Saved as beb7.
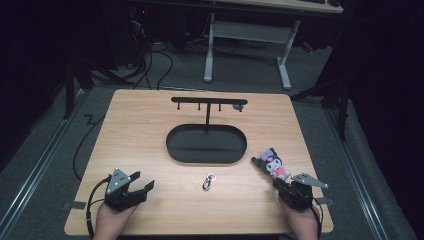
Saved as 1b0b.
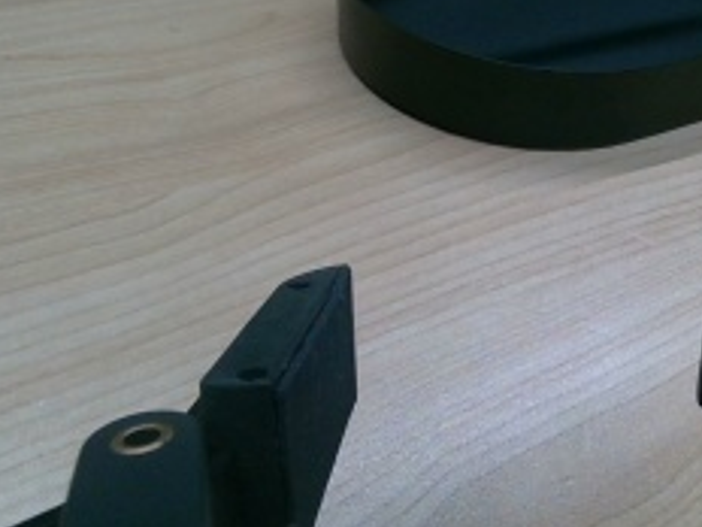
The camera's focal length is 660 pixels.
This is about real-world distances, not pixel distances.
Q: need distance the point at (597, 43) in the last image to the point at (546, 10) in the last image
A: Straight line: 32 millimetres.
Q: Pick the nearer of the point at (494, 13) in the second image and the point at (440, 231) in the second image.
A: It looks like the point at (440, 231) in the second image is nearer.
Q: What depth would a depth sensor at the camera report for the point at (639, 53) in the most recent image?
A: Its depth is about 259 millimetres.
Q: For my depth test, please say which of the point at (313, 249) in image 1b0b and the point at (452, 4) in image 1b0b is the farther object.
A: The point at (452, 4) in image 1b0b is further.
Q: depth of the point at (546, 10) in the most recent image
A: I'd estimate 283 millimetres.
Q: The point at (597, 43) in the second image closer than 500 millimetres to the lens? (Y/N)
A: Y.
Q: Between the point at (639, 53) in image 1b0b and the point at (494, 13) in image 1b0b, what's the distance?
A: roughly 65 millimetres
